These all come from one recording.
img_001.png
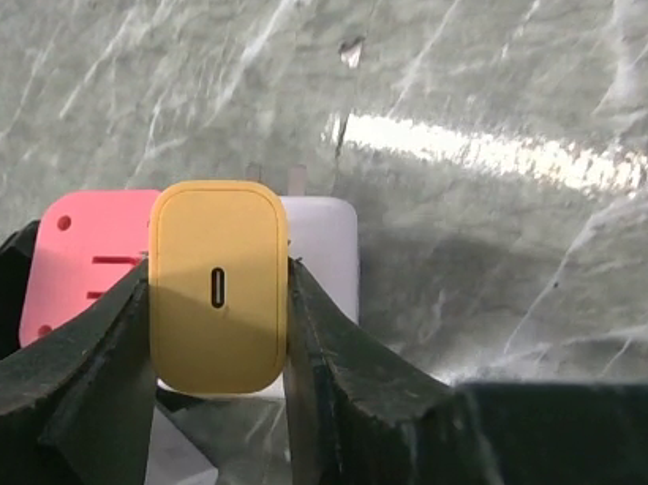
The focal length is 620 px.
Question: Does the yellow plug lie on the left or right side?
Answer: left

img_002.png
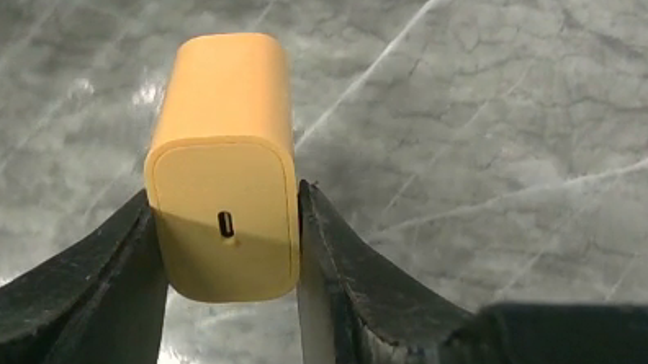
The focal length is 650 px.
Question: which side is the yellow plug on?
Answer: left

